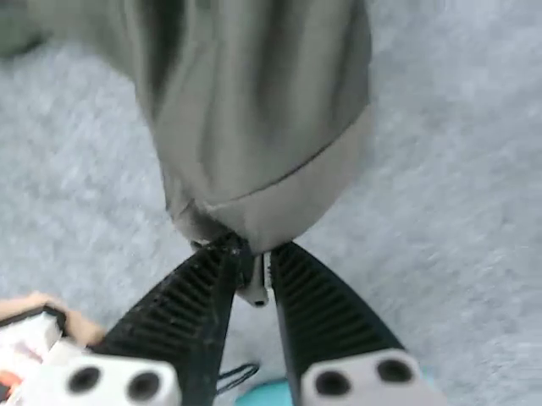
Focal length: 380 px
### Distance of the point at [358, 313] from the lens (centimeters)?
9.3 centimeters

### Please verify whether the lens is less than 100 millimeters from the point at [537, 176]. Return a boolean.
False

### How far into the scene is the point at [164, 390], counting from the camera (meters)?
0.072 meters

